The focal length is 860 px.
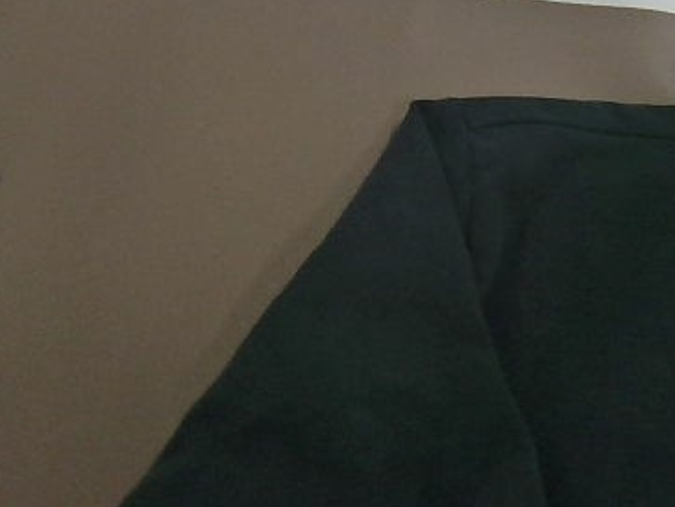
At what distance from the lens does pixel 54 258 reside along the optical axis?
0.264 meters

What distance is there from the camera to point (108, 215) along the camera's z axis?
27.2 cm

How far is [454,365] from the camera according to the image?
0.822ft

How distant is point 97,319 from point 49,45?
10.5 cm

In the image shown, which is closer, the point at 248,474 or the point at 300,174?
the point at 248,474

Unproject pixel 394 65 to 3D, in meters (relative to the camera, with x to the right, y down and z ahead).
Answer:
(0.020, -0.067, 0.306)

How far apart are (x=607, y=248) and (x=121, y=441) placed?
15.6cm

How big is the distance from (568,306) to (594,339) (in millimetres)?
13

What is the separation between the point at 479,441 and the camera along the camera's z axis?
0.240m

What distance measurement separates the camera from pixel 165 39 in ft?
1.002

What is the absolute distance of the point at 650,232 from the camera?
10.82 inches

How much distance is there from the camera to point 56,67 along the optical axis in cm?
29.7

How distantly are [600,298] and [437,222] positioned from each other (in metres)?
0.056

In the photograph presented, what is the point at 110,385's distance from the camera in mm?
246

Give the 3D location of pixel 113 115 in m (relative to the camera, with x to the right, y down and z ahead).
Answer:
(-0.073, -0.045, 0.290)

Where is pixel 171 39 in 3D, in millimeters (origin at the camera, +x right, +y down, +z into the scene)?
(-58, -75, 306)

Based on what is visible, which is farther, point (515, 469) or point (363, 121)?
point (363, 121)

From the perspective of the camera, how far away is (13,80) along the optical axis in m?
0.294

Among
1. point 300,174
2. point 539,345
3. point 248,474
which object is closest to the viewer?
point 248,474

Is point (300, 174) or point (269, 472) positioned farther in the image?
point (300, 174)

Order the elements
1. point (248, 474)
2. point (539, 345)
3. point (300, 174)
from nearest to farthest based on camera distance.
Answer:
point (248, 474)
point (539, 345)
point (300, 174)

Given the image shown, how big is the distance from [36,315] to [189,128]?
0.076 metres
